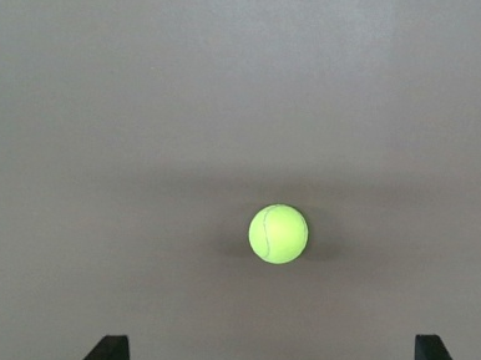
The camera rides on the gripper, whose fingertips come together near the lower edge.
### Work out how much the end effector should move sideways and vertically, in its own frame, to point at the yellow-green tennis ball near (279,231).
left 1.5 centimeters, then down 3.8 centimeters

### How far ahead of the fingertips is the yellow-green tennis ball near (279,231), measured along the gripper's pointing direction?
33.2 centimeters

